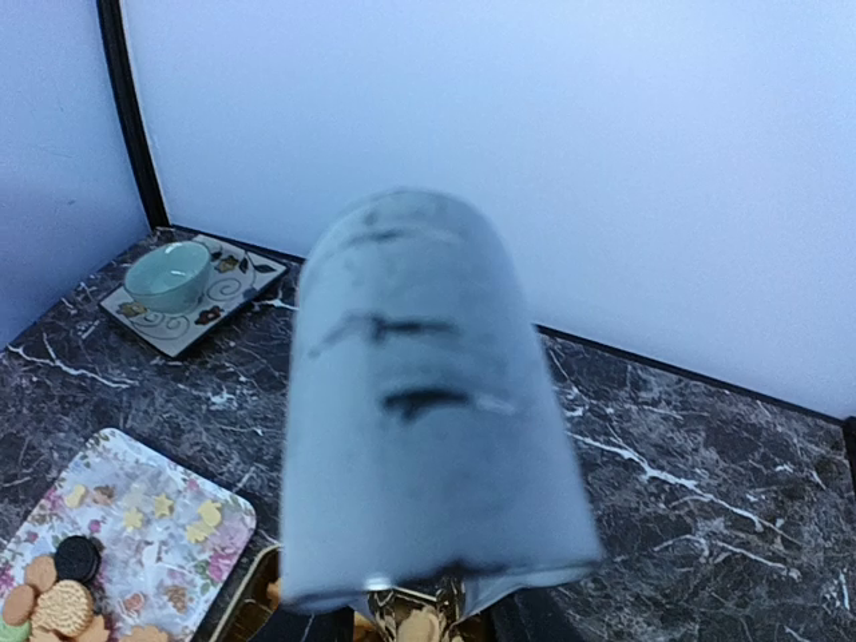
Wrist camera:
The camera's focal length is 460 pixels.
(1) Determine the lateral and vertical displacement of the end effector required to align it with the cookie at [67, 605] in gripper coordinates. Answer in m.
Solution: 0.275 meters left / 0.217 meters down
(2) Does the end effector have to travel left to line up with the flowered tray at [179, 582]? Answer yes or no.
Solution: yes
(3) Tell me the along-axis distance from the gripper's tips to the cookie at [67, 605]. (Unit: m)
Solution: around 0.057 meters
